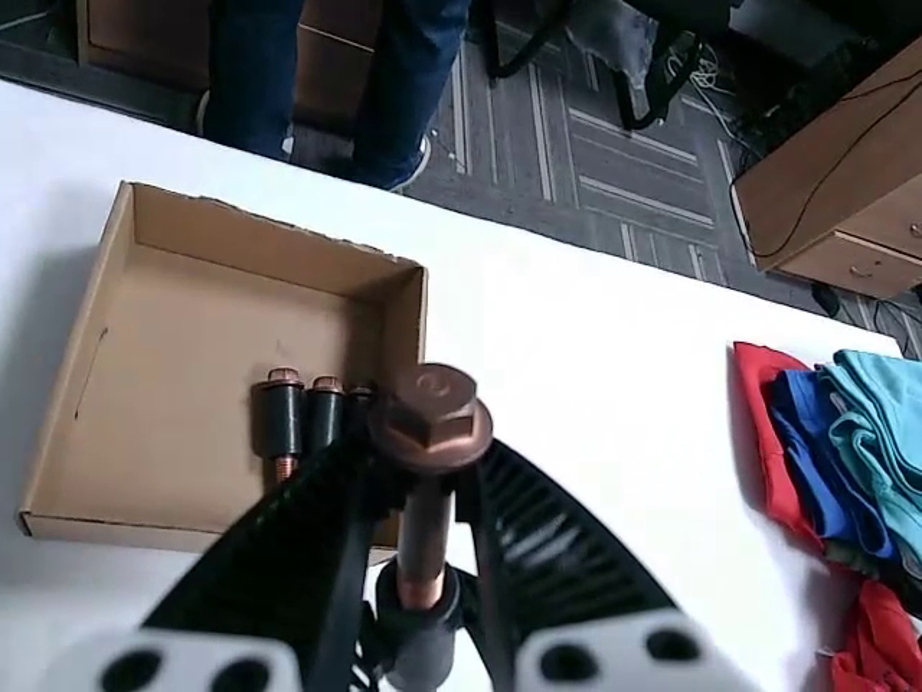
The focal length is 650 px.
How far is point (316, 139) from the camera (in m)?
1.397
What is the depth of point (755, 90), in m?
2.540
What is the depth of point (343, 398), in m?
0.354
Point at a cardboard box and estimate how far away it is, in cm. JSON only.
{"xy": [209, 294], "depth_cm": 36.4}
